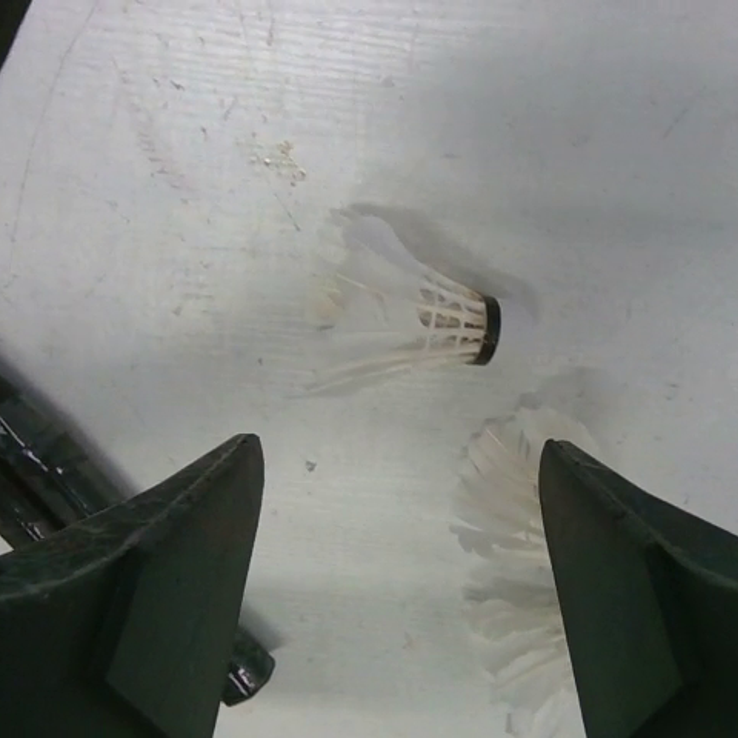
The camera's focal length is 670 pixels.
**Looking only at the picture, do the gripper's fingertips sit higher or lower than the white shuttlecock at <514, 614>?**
Higher.

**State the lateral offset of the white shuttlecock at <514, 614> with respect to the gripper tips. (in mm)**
Right by 52 millimetres.

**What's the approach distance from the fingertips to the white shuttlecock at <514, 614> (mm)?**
Approx. 33 millimetres.

